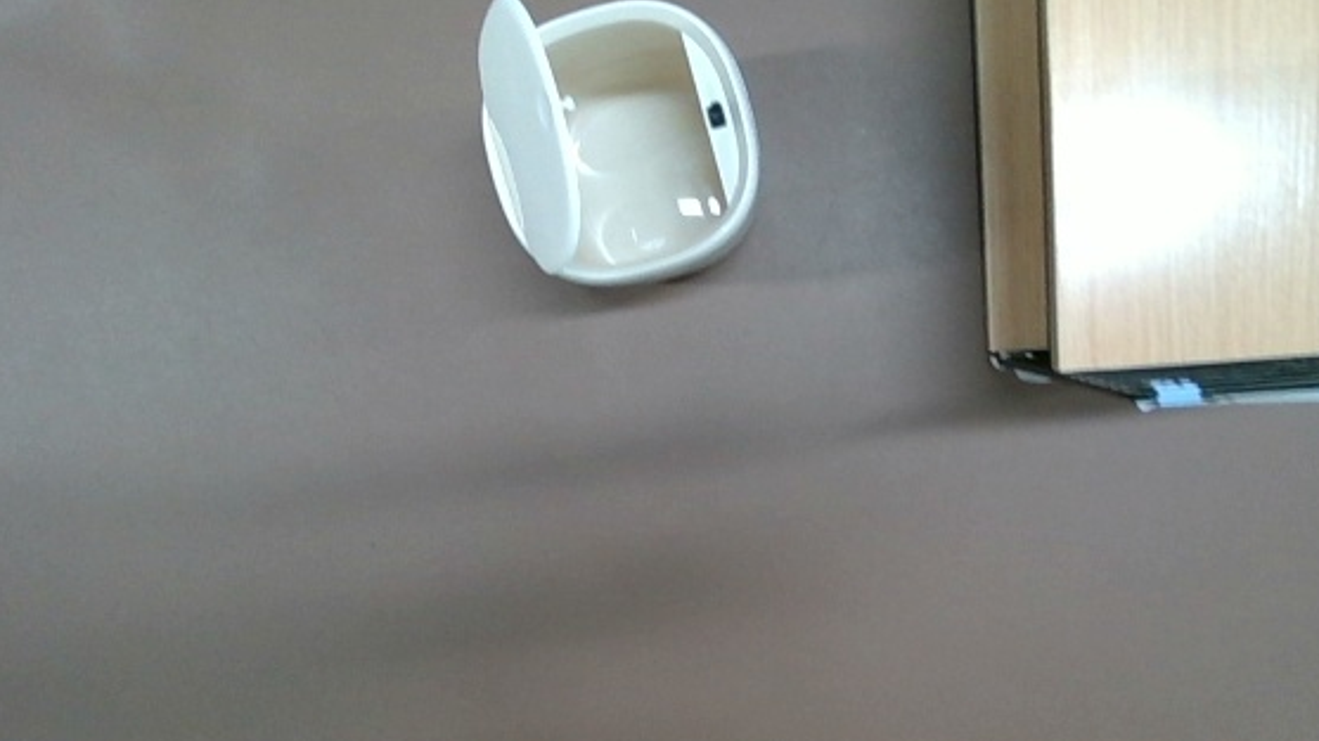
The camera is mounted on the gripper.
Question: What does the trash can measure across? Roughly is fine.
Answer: Roughly 134mm.

